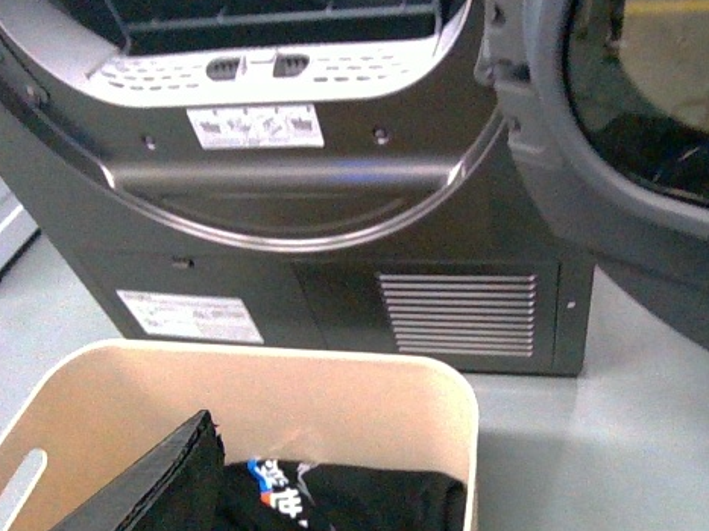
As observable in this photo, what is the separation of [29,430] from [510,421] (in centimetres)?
44.4

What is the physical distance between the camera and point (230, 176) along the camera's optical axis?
1.842 ft

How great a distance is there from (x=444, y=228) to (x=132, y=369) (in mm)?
309

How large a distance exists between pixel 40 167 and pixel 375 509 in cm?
44.7

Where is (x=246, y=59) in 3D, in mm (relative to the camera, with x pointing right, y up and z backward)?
(-92, 178, -537)

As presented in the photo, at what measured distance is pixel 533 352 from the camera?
24.82 inches

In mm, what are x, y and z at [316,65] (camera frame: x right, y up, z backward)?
(-30, 164, -506)

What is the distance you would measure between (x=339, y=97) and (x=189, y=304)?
0.332m

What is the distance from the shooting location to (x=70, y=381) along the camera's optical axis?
51.2cm

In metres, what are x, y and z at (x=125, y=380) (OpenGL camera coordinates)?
(-0.207, -0.105, -0.563)

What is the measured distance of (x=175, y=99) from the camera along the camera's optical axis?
0.529 m

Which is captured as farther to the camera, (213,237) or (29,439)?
(213,237)

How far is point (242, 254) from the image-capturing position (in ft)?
2.027

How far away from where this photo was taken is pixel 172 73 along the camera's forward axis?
551mm

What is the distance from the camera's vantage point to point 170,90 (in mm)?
538

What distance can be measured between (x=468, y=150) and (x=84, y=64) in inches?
13.93

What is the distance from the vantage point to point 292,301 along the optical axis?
0.650m

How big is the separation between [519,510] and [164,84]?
0.506 metres

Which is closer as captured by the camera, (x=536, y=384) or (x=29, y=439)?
(x=29, y=439)

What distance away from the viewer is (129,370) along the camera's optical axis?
562 millimetres
